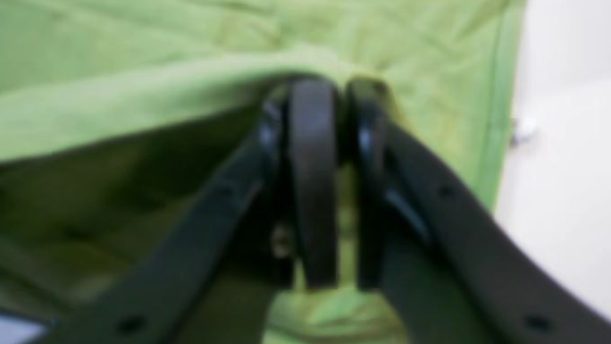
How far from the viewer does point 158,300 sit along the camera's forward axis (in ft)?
0.20

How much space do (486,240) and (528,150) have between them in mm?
150

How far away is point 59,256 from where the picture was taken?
0.554 ft

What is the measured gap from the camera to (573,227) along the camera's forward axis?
19.8 cm

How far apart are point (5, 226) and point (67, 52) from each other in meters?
0.07

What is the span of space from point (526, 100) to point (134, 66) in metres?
0.16

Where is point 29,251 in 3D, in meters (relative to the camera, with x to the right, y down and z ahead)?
(-0.090, 0.026, 0.168)

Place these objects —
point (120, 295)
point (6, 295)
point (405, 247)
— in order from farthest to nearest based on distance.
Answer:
point (6, 295) → point (405, 247) → point (120, 295)

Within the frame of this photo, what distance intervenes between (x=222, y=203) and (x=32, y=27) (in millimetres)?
154

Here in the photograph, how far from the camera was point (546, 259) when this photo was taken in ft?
0.64

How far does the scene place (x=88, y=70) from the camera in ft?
0.62

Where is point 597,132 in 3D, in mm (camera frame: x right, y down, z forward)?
(128, -17, 206)

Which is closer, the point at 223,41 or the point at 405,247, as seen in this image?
the point at 405,247

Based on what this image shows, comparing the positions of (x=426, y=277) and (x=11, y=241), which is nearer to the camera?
(x=426, y=277)

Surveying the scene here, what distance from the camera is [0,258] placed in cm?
16.7

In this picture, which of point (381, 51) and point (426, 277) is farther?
point (381, 51)

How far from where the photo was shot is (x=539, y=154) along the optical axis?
202 mm

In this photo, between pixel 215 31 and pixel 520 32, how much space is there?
132mm

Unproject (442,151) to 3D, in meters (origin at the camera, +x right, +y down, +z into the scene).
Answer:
(0.056, -0.008, 0.197)

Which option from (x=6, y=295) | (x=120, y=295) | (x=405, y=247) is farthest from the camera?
(x=6, y=295)

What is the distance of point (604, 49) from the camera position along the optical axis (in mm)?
212

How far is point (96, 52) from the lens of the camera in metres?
0.19

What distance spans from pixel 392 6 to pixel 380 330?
132mm
